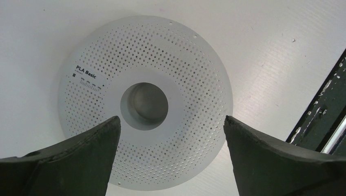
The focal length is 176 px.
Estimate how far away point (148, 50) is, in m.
0.191
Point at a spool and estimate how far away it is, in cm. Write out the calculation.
Pixel: (183, 61)
Endpoints: (86, 38), (208, 164)
Span in pixels = sqrt((208 - 86)**2 + (164 - 38)**2) = 175 px
True span ~ 19.6 cm
Depth = focal length * true span / span in pixels = 176 * 19.6 / 175 = 19.7 cm
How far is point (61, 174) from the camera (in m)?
0.071
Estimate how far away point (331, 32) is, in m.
0.249
